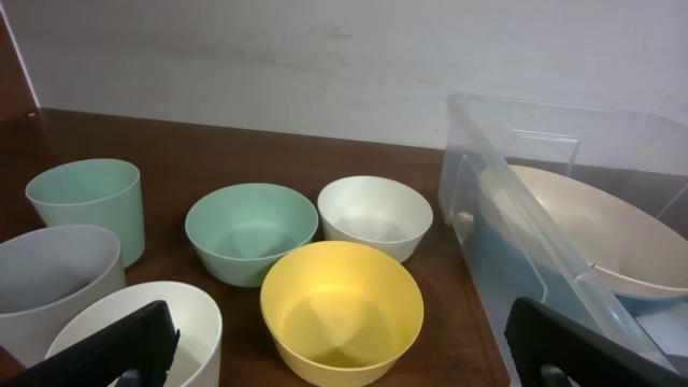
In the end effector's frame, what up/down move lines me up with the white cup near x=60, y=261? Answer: Down 7.5 centimeters.
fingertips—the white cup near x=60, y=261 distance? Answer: 24.3 centimeters.
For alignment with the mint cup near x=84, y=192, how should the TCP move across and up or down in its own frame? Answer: Left 23.6 centimeters / down 6.4 centimeters.
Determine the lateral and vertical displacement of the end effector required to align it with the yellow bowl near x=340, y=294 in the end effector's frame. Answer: Left 0.4 centimeters / down 14.2 centimeters.
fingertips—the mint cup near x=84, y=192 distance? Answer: 32.2 centimeters.
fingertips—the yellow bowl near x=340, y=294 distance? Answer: 21.9 centimeters.
